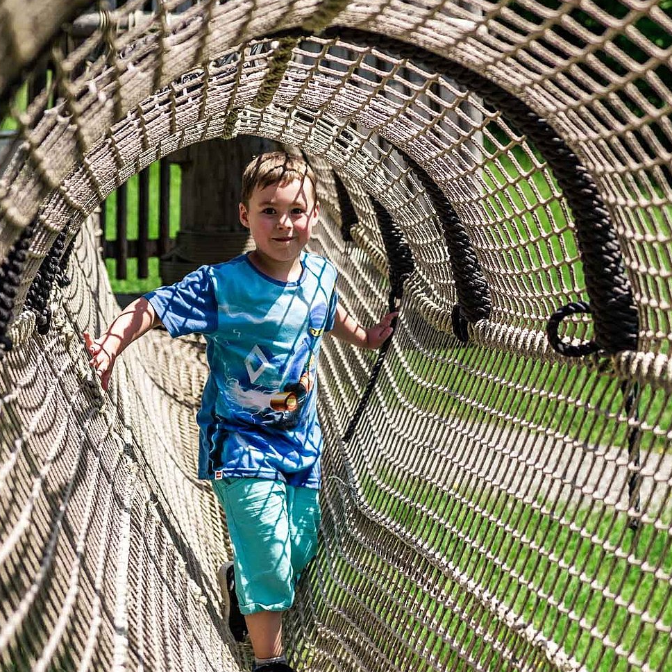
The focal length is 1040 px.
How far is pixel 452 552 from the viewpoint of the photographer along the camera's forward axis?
1.97m

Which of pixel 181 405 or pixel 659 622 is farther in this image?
pixel 181 405

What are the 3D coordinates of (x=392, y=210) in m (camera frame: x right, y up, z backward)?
(0.14, 0.31, -2.57)

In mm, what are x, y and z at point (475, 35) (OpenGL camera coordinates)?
(191, 412, -1423)

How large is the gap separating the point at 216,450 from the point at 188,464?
39.0 inches

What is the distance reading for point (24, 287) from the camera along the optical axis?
1470 mm

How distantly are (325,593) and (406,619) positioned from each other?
380mm

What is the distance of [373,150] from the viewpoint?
350 cm

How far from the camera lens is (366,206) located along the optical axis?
3.01m

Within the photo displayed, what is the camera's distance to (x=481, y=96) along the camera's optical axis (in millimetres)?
1498

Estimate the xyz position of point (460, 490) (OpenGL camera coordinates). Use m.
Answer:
(0.24, -0.30, -2.02)

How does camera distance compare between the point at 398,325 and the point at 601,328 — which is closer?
the point at 601,328

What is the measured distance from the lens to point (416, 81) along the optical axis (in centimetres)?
462

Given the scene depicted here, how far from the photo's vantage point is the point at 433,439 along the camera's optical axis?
221 centimetres

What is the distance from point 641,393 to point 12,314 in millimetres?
872

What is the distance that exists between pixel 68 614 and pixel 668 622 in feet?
6.90

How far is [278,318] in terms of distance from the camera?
7.44 feet

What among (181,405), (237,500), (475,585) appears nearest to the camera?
(475,585)

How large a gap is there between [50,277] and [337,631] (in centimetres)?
97

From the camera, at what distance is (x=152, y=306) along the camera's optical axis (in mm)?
2176

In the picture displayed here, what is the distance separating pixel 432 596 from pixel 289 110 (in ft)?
3.80

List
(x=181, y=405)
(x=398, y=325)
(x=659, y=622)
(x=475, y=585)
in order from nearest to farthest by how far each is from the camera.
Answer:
(x=659, y=622) < (x=475, y=585) < (x=398, y=325) < (x=181, y=405)

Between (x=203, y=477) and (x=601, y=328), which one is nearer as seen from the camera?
(x=601, y=328)
